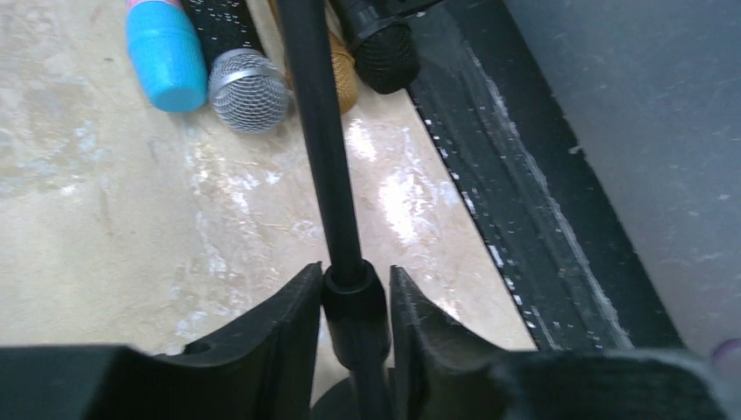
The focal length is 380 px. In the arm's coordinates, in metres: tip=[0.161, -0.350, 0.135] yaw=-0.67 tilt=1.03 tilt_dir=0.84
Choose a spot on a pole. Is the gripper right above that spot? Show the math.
Pole: at (324, 149)
Going straight down, the gripper lands at: (356, 274)
Offset right in the image: about -0.012 m
Offset up in the image: about 0.035 m
Image right, in the arm's axes = (cos(yaw), sin(yaw)) = (cos(-0.67), sin(-0.67)) = (0.784, -0.621)
Image up, in the arm's axes = (-sin(yaw), cos(yaw)) = (0.621, 0.784)
Move = offset right * image right + offset up * image up = -0.012 * (0.784, -0.621) + 0.035 * (0.621, 0.784) = (0.012, 0.035) m
Goal = tip + move = (0.161, -0.350) + (0.012, 0.035) = (0.173, -0.315) m
Length of the move = sqrt(0.012^2 + 0.035^2) = 0.037 m
Lined up (within 0.02 m)? 0.037 >= 0.02, so no
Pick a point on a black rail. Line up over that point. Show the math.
Black rail: at (524, 219)
Going straight down, the gripper lands at: (356, 274)
Offset right in the image: about 0.141 m
Offset up in the image: about 0.046 m
Image right, in the arm's axes = (cos(yaw), sin(yaw)) = (cos(-0.67), sin(-0.67)) = (0.784, -0.621)
Image up, in the arm's axes = (-sin(yaw), cos(yaw)) = (0.621, 0.784)
Move = offset right * image right + offset up * image up = 0.141 * (0.784, -0.621) + 0.046 * (0.621, 0.784) = (0.139, -0.051) m
Goal = tip + move = (0.161, -0.350) + (0.139, -0.051) = (0.300, -0.401) m
Length of the move = sqrt(0.139^2 + (-0.051)^2) = 0.148 m
Lined up already (within 0.02 m)? 0.148 >= 0.02, so no
